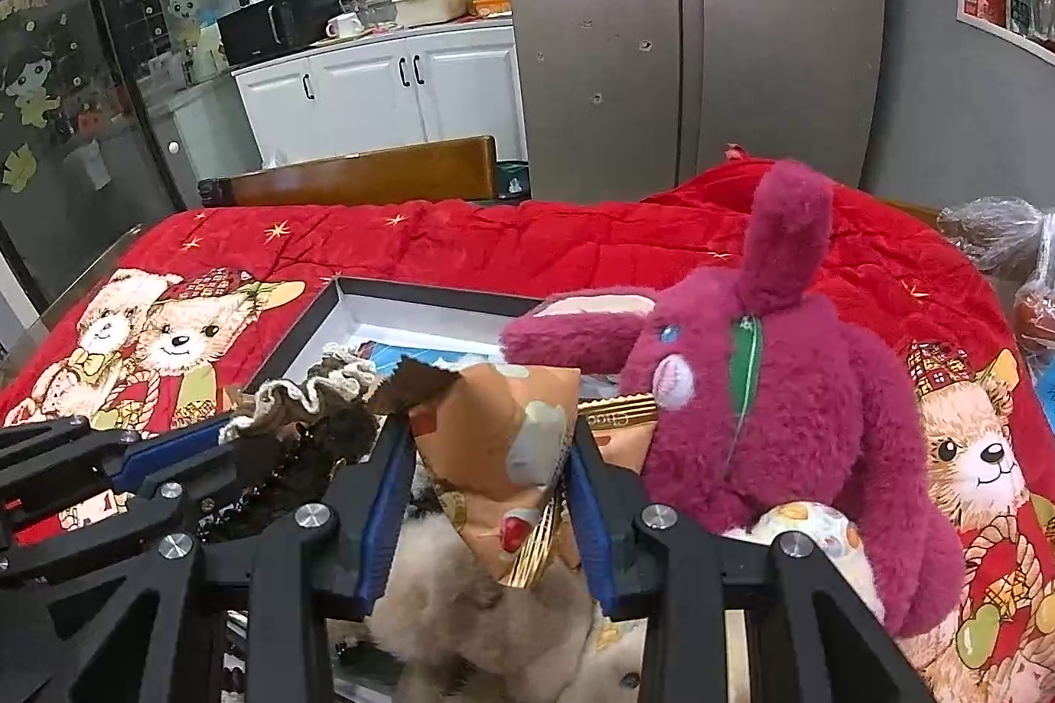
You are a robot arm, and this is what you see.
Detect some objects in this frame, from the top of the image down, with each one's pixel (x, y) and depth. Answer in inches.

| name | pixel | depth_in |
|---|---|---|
| white mug | [348, 24] | 61.2 |
| wooden chair | [465, 168] | 19.9 |
| magenta plush rabbit | [766, 398] | 4.6 |

